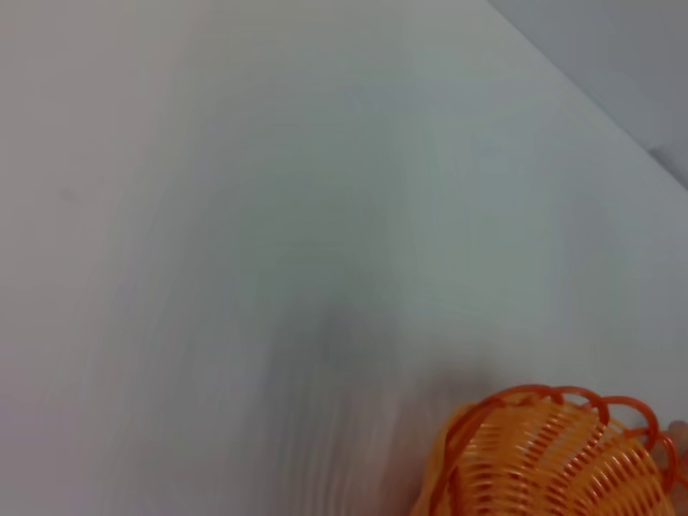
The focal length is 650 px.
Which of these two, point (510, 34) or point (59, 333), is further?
point (510, 34)

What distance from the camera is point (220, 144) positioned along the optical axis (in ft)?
0.713

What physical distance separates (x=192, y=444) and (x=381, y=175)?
0.456 ft

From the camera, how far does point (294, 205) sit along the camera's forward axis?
0.233 meters

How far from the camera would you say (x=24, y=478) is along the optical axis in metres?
0.150

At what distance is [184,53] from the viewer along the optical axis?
21.7 cm

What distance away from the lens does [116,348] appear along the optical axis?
173 mm

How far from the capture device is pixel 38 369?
15.8cm

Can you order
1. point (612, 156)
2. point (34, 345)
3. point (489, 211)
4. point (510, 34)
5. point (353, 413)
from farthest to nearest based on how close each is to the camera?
1. point (612, 156)
2. point (510, 34)
3. point (489, 211)
4. point (353, 413)
5. point (34, 345)

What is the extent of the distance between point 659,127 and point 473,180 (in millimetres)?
253

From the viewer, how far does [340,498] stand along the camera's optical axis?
21.1 cm

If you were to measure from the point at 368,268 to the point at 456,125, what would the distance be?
0.374 feet

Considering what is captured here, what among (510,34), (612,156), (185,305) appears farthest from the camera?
(612,156)

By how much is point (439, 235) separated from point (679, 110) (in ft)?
0.954

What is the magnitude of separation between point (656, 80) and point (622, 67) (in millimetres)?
29

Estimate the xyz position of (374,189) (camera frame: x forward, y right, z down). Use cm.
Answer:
(26.8, 1.5, -2.9)

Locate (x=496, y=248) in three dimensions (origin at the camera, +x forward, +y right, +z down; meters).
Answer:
(0.321, 0.078, -0.006)

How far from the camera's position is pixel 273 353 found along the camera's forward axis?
0.684 feet

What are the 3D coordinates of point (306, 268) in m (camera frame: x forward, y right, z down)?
(0.229, -0.010, 0.002)

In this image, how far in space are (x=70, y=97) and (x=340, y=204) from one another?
4.06 inches

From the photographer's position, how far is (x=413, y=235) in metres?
0.277

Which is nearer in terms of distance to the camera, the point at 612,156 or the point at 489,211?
the point at 489,211

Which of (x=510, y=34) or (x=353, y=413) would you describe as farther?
(x=510, y=34)
